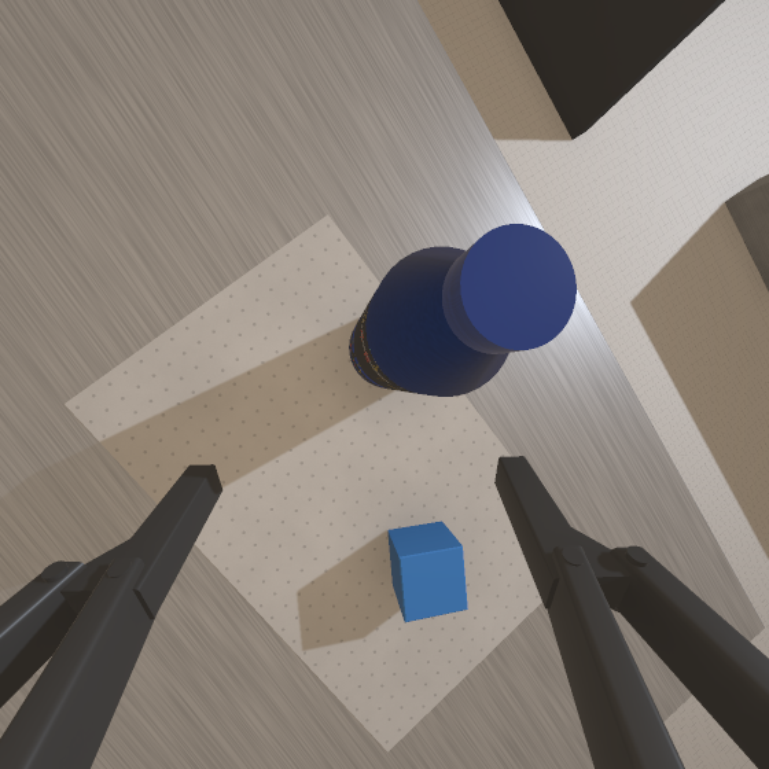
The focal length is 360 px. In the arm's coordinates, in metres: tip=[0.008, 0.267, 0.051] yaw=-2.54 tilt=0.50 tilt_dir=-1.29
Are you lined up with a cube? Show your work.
Cube: pixel (427, 570)
Spot straight below the gripper: (340, 425)
Error right in the picture ≈ 0.048 m
Error up in the picture ≈ -0.087 m
Picture right, in the arm's axes = (cos(yaw), sin(yaw)) = (cos(-2.54), sin(-2.54)) = (-0.824, -0.566)
Picture up, in the arm's axes = (-sin(yaw), cos(yaw)) = (0.566, -0.824)
Move = error right × picture right + error up × picture up = 0.048 × (-0.824, -0.566) + (-0.087) × (0.566, -0.824) = (-0.089, 0.045) m
Goal = tip + move = (0.008, 0.267) + (-0.089, 0.045) = (-0.081, 0.312) m
Distance to move = √((-0.089)² + 0.045²) = 0.100 m
Lined up (within 0.02 m)? 0.100 ≥ 0.02, so no
